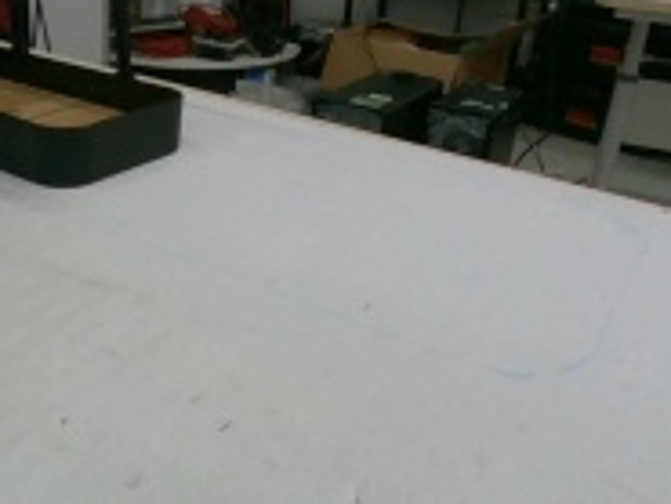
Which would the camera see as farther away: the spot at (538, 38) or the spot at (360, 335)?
spot at (538, 38)
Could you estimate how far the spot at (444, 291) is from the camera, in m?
0.310
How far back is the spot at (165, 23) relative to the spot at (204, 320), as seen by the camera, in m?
2.727
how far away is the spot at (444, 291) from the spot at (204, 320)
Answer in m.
0.095
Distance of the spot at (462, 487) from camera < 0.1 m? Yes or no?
no
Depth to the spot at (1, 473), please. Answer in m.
0.192
